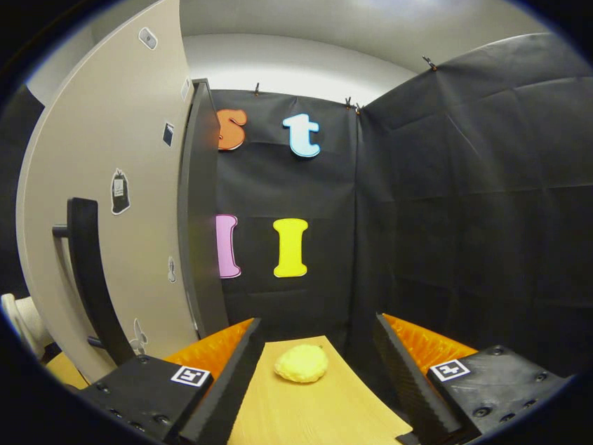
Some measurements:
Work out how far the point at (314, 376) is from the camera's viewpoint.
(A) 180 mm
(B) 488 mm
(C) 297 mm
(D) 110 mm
(B) 488 mm
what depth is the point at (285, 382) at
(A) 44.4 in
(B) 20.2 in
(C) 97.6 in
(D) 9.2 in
(B) 20.2 in
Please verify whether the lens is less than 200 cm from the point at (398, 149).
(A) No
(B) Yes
(B) Yes
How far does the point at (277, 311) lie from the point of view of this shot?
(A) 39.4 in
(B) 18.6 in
(A) 39.4 in
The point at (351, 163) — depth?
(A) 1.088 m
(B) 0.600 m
(A) 1.088 m
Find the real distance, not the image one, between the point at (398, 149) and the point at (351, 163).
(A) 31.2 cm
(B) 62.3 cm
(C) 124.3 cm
(A) 31.2 cm
